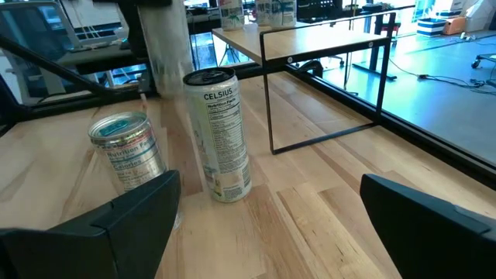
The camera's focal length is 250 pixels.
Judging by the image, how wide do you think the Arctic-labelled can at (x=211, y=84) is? Approximately 5.3 cm
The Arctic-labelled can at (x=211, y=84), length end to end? Approximately 15.8 cm
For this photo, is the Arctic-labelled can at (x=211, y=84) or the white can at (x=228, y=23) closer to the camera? The Arctic-labelled can
